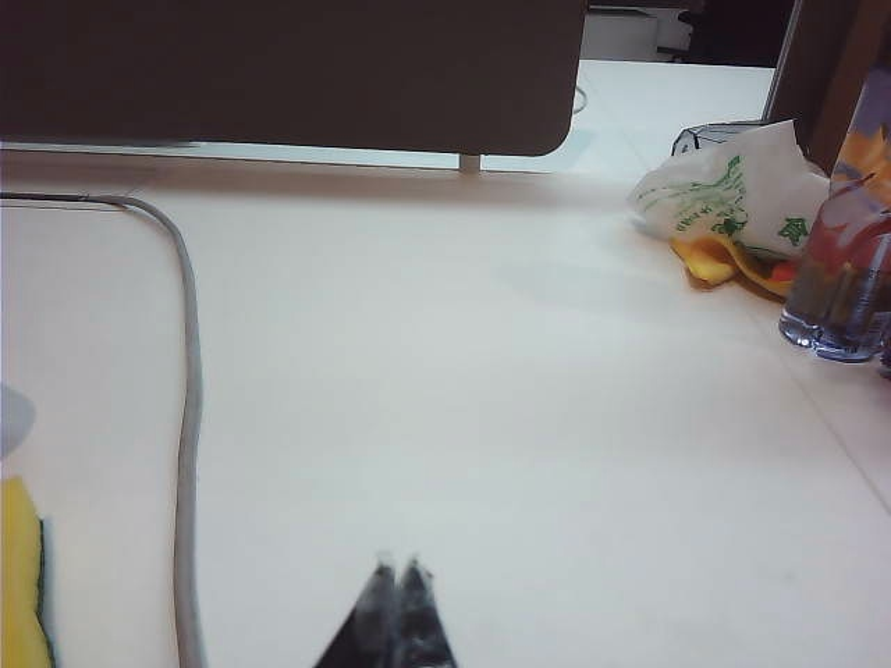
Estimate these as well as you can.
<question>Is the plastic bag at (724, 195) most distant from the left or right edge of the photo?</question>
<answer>left</answer>
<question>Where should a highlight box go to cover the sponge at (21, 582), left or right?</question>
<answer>left</answer>
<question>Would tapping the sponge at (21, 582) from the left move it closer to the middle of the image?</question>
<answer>yes</answer>
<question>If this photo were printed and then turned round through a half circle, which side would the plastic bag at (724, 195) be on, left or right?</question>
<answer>left</answer>
